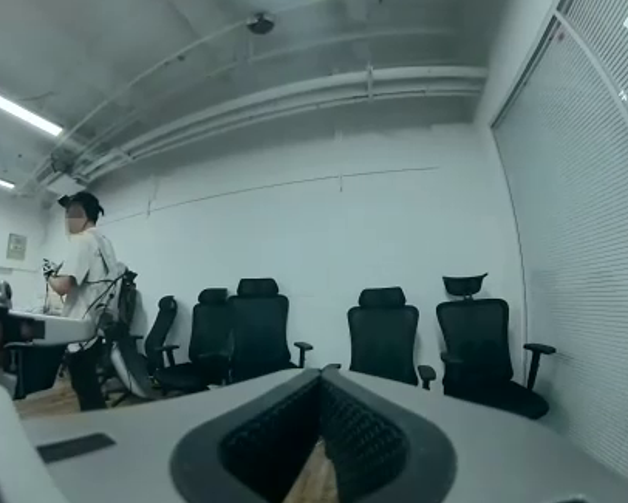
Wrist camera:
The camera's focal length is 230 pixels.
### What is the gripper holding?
The gripper doesn't appear to be holding anything.

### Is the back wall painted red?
No, it's white.

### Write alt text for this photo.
A fisheye view of an office with black chairs lined along a white wall and someone in a white top standing at the left.

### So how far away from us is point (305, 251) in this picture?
202 centimetres.

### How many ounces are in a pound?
16 ounces

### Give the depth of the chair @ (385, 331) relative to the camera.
153 centimetres.

